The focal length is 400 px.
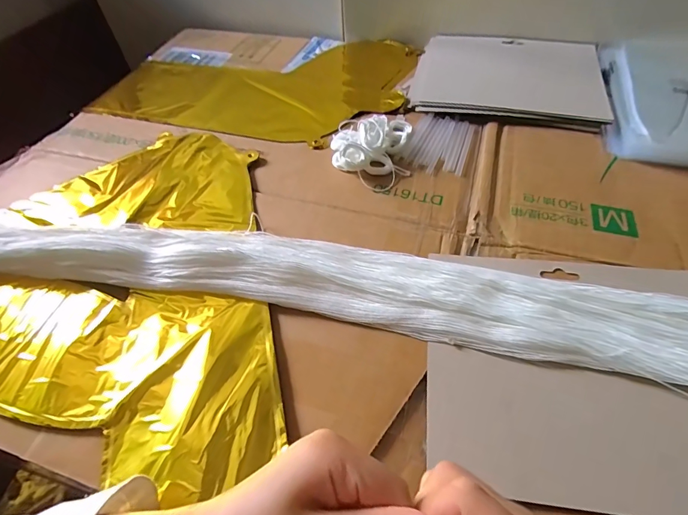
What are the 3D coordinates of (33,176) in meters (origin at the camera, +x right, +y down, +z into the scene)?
(-0.329, -0.086, 0.425)

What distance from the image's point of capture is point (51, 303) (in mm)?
306

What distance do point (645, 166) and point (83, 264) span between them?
50.0 centimetres

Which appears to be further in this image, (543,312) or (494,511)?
(543,312)

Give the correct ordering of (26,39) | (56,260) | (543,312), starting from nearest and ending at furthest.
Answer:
(543,312)
(56,260)
(26,39)

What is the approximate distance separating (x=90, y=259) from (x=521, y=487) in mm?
330

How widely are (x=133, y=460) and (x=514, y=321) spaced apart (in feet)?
0.82

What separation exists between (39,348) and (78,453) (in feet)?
0.28

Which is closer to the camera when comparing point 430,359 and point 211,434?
point 211,434

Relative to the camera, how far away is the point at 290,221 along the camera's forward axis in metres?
0.35

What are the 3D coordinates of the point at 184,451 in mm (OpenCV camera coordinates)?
(-93, 113, 232)

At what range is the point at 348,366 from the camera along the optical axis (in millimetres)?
269

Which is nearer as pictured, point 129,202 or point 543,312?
point 543,312

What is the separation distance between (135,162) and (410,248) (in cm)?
29.3

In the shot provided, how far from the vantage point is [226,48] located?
0.58 meters

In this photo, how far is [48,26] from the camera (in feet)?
2.49

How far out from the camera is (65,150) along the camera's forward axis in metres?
0.45

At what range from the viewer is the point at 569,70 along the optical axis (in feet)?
1.53

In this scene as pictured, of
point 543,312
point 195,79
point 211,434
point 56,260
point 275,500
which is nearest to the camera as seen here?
point 275,500

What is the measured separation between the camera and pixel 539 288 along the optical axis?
27.4 cm

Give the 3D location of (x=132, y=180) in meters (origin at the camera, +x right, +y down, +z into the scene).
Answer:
(-0.205, -0.075, 0.389)

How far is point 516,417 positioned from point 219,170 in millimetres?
327

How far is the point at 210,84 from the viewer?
1.669 ft
